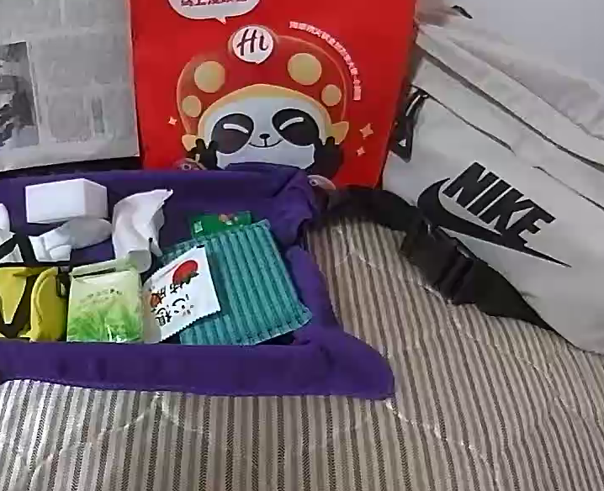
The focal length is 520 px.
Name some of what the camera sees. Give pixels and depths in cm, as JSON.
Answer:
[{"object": "purple cloth tray", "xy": [98, 374], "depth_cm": 31.0}, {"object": "red panda paper bag", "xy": [274, 46], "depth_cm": 41.1}, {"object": "strawberry packet", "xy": [182, 294], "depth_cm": 35.2}, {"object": "green packet", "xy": [103, 308], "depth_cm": 33.4}, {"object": "teal striped cloth", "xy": [249, 290], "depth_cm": 36.0}, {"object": "white block", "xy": [61, 199], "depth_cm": 37.0}]

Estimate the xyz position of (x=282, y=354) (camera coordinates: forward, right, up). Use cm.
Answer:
(31.6, -1.2, -6.7)

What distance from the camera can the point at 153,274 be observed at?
38.3cm

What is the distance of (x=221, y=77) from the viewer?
0.425 meters

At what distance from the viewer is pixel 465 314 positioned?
0.415 m

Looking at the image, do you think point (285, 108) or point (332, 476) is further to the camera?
point (285, 108)

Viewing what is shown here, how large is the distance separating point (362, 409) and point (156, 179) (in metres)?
0.274

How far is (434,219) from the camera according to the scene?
1.480 ft

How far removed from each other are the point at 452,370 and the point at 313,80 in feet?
0.847

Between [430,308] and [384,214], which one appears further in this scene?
[384,214]

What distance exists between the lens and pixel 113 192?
455 mm

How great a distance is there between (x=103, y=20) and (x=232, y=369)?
0.307 m

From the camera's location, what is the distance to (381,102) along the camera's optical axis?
0.442m

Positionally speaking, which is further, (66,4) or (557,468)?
(66,4)

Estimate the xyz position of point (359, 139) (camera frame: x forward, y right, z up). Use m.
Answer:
(0.468, 0.053, 0.098)

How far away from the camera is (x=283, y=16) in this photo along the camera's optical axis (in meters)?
0.398

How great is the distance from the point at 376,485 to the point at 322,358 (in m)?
0.087

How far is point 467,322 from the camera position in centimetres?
40.8
